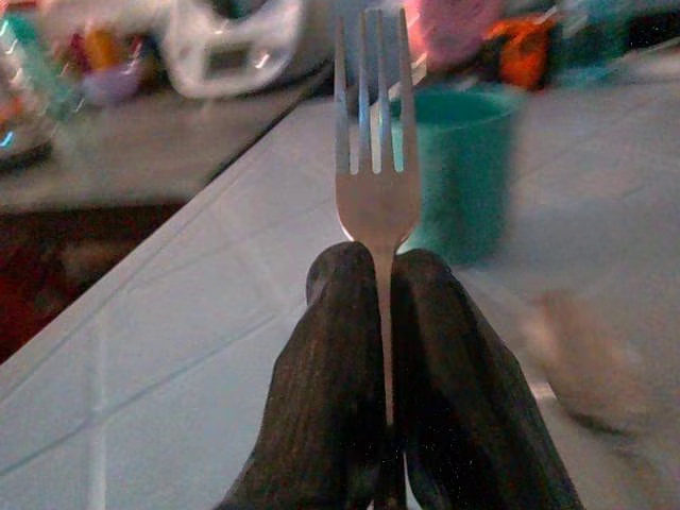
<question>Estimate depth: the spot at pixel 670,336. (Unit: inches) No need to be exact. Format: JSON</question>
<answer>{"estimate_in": 7}</answer>
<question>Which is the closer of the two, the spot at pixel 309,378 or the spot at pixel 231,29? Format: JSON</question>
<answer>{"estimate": "spot at pixel 309,378"}</answer>
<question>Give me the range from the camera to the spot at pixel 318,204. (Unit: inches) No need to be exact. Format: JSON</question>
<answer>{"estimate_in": 14}</answer>
